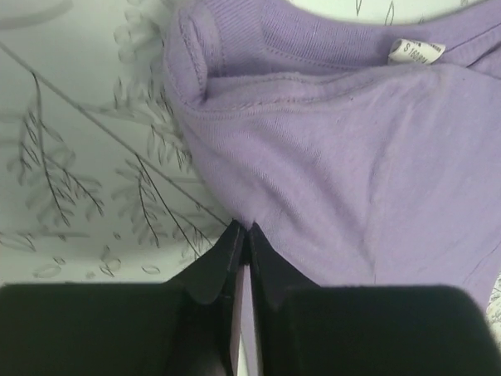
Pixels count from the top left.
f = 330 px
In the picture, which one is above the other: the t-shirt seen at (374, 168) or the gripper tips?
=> The t-shirt seen at (374, 168).
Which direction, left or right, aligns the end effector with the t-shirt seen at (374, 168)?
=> Right.
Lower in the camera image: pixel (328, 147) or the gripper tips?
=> The gripper tips.
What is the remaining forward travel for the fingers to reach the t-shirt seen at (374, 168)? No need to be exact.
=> 0.03 meters.
